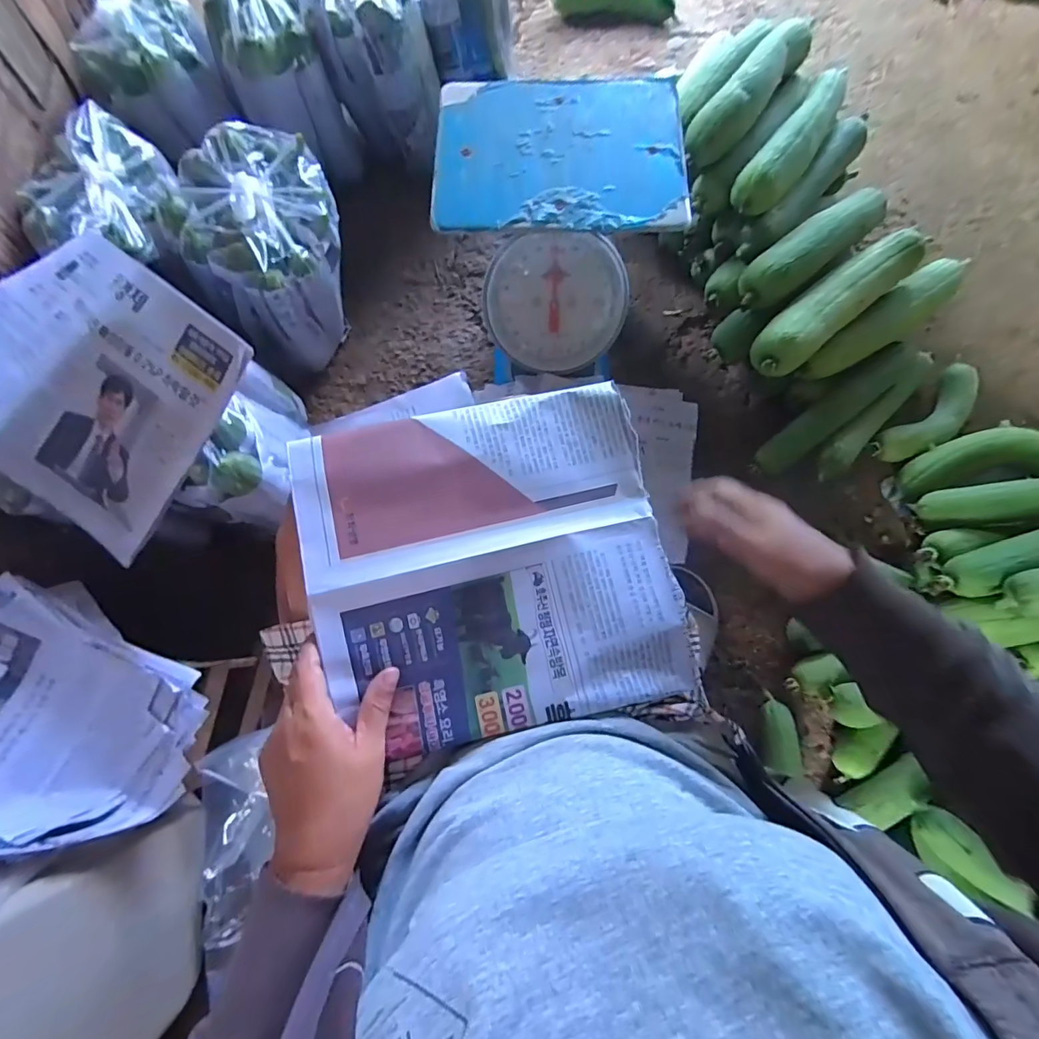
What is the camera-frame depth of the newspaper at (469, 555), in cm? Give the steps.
Opposite edges: (309, 616), (656, 527)
Actual span across the line of sight: about 27.7 cm
Span in pixels = sqrt((656 - 309)^2 + (616 - 527)^2) = 358 px
Focal length: about 470 px
Distance from the camera = focal length * actual span / span in pixels = 470 * 27.7 / 358 = 36.4 cm
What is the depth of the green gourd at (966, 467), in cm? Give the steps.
Opposite edges: (896, 477), (1038, 446)
Actual span across the line of sight: about 20.9 cm
Span in pixels = sqrt((1038 - 896)^2 + (477 - 446)^2) = 145 px
Distance from the camera = focal length * actual span / span in pixels = 470 * 20.9 / 145 = 67.7 cm
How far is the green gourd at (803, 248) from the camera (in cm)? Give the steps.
Opposite edges: (741, 303), (880, 190)
Actual span across the line of sight: about 25.2 cm
Span in pixels = sqrt((880 - 741)^2 + (303 - 190)^2) = 179 px
Distance from the camera = focal length * actual span / span in pixels = 470 * 25.2 / 179 = 66.2 cm
